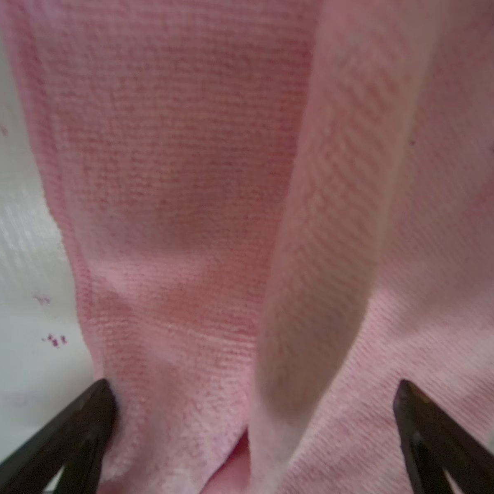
Gripper vs the soft pink cloth at column 177, row 171 in the camera picture: move up or move down to point straight at it? Tell me briefly. Answer: Up.
In the photo, does the soft pink cloth at column 177, row 171 appear to the left of the hand? (Y/N) Answer: Y.
What's the forward offset of the soft pink cloth at column 177, row 171 from the fingertips along the tool axis? Tell me briefly. Answer: Something like 1.1 cm.
